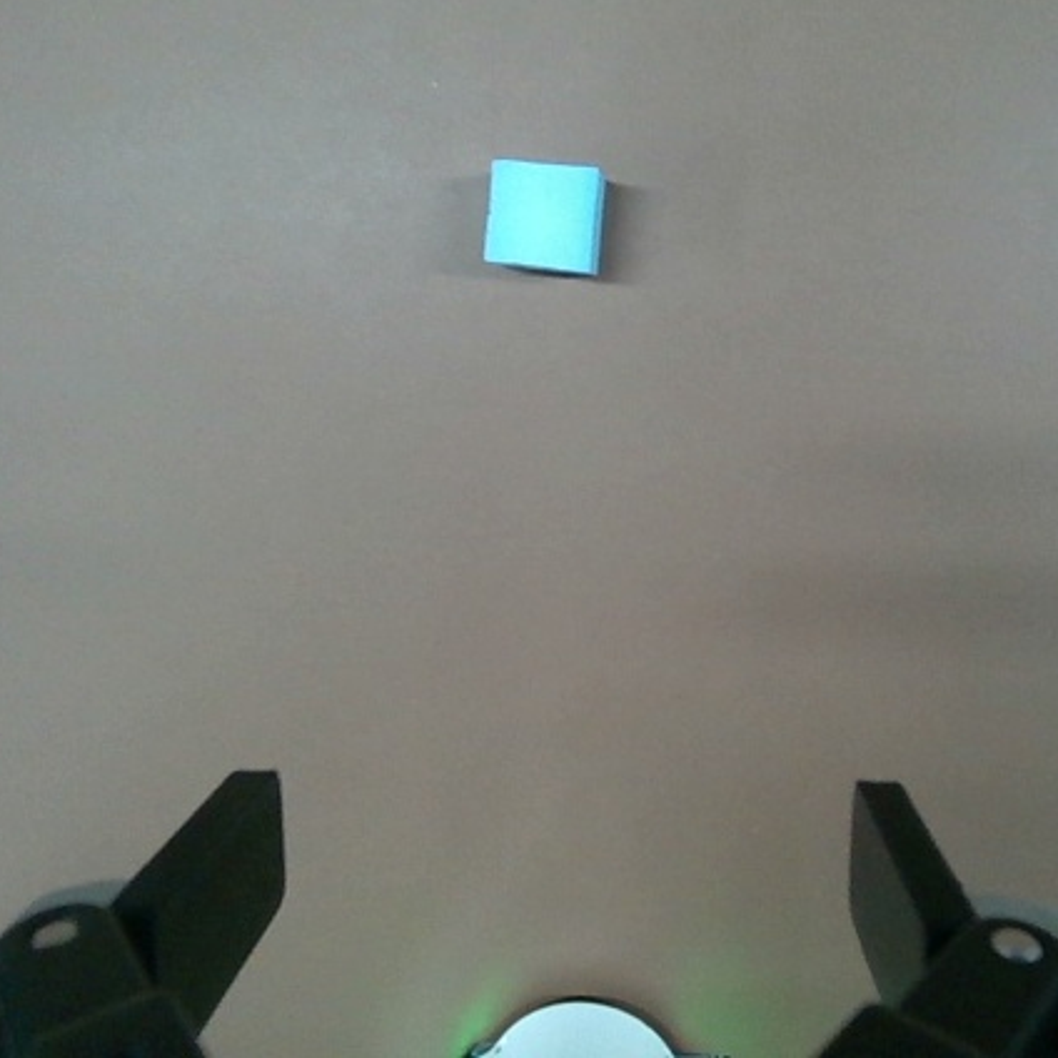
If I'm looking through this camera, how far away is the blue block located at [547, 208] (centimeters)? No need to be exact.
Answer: 55 cm or so.
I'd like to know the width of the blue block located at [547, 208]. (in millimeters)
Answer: Around 62 mm across.
